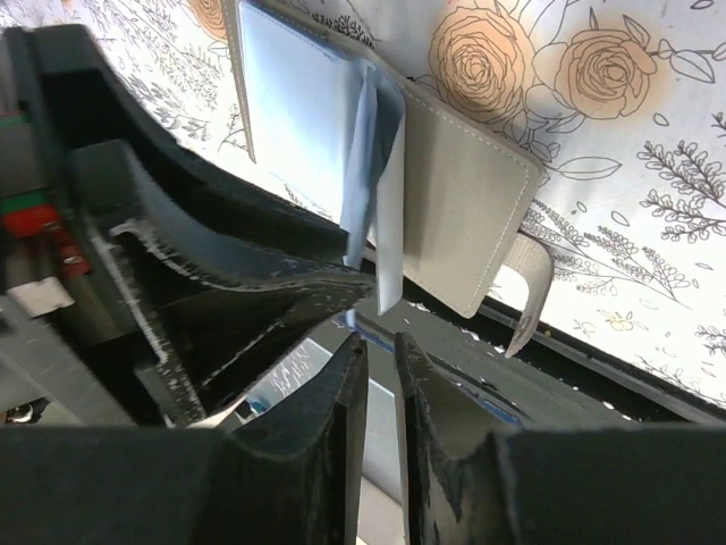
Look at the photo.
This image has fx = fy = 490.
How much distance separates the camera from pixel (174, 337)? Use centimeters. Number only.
13.0
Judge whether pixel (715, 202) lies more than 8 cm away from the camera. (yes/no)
yes
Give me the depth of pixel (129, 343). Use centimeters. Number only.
13.1
